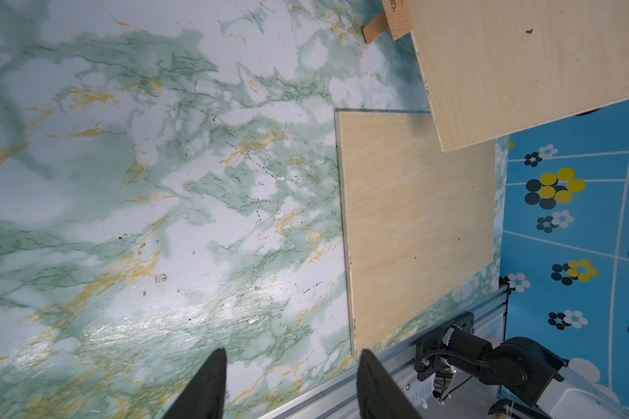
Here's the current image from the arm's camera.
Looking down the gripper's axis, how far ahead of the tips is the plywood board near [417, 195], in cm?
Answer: Something like 31.8 cm.
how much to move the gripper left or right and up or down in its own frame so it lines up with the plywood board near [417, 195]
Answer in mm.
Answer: The alignment correction needed for the plywood board near [417, 195] in the end effector's frame is 205 mm right and 67 mm down.
